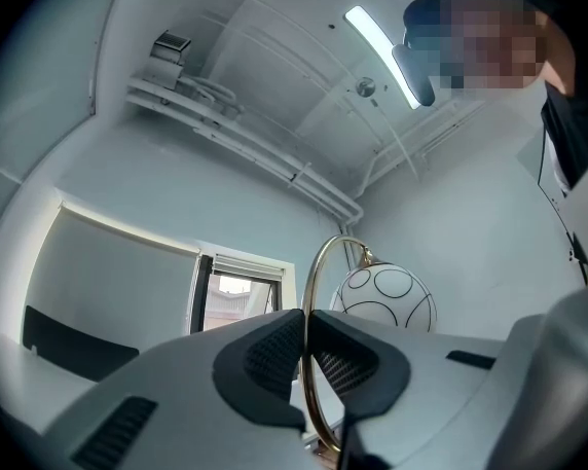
Query: Does point column 316, row 221 appear deeper in the image than point column 279, row 294? Yes or no?
Result: Yes
Query: Does point column 330, row 175 appear deeper in the image than point column 398, row 211? Yes or no?
Result: Yes
Query: What is the Euclidean distance between point column 414, row 243 and point column 279, row 294?
Result: 1.84 metres
Query: Find the distance between point column 398, row 211 and point column 324, row 197.
Result: 1.15 metres
